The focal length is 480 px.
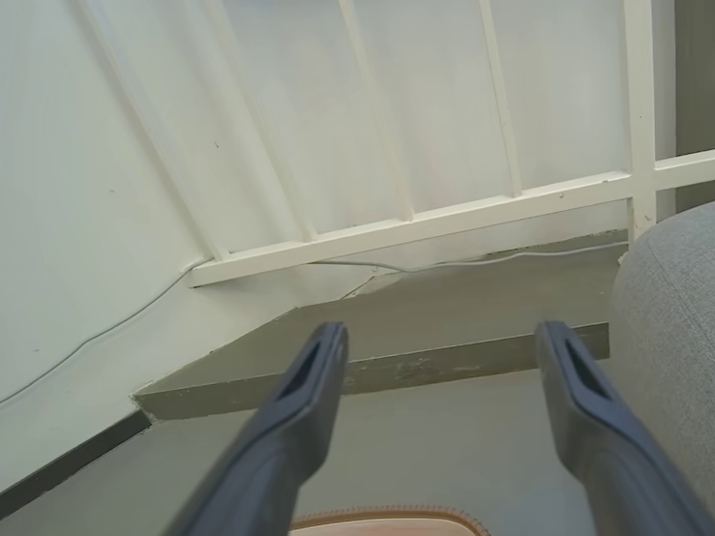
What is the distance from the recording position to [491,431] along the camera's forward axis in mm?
666

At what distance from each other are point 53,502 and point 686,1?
4.641ft

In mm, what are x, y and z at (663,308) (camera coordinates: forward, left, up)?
(347, -245, -32)

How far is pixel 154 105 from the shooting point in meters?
0.88

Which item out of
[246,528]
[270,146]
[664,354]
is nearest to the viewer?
[246,528]

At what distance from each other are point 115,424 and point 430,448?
0.65 metres

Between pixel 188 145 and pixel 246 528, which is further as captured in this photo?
pixel 188 145

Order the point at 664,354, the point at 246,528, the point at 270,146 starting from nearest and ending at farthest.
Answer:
the point at 246,528
the point at 664,354
the point at 270,146

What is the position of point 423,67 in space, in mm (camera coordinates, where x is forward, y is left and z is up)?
(932, -130, 390)

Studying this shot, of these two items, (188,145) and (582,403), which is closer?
(582,403)

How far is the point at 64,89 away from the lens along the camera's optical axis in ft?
2.71

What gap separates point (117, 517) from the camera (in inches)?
31.25

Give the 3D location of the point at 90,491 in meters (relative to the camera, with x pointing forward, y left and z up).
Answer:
(0.878, 0.475, -0.400)

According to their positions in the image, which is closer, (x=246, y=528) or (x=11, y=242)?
(x=246, y=528)

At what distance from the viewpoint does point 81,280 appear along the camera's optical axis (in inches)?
35.13

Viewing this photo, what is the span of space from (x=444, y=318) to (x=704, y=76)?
25.09 inches

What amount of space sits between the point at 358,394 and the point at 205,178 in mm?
504

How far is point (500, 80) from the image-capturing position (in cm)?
69.9

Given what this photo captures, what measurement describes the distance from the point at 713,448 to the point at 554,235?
0.79 metres

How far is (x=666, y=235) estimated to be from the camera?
1.324ft

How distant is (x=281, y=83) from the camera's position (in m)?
1.00

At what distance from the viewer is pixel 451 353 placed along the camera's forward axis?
2.535 ft

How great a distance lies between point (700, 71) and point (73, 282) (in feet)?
3.83
